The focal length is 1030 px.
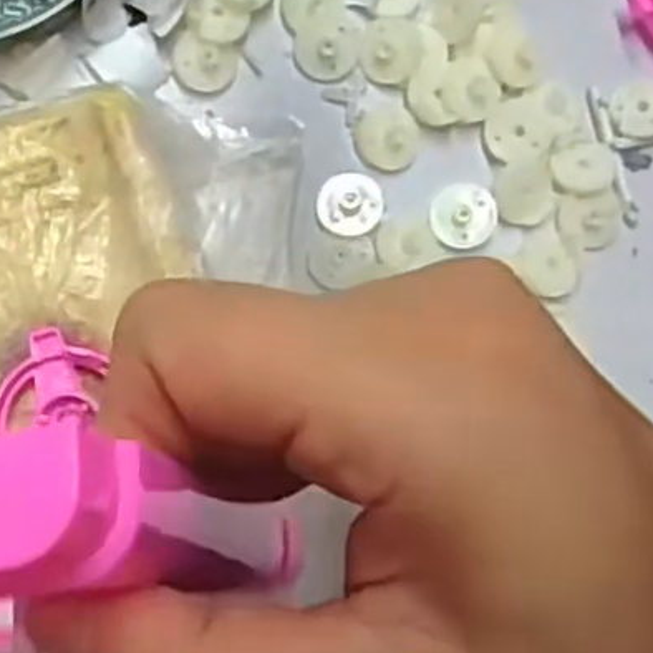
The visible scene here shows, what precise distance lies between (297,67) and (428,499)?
0.269m

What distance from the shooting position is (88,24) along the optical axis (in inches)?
14.05

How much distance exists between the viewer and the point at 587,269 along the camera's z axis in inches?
15.10

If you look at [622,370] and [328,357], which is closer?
[328,357]

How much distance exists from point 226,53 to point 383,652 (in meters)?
0.264

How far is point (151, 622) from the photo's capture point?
144mm

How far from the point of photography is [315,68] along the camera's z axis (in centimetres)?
37.2

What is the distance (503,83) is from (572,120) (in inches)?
1.12

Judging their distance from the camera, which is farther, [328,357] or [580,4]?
[580,4]

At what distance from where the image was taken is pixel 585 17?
399 mm

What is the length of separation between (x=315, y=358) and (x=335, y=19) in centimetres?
26.2

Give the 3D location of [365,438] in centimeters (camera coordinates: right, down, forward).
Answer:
(0.5, 1.4, 13.3)

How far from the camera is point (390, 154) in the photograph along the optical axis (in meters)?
0.374

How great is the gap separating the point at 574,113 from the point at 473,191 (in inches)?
1.93

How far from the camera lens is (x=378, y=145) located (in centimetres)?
37.4

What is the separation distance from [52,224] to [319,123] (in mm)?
106

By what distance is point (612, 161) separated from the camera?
0.385 m

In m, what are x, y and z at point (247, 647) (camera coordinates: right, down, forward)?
(-0.011, 0.045, 0.145)

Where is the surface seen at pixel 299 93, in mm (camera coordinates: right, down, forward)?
(-10, -84, 372)

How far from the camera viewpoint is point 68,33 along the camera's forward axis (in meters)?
0.354
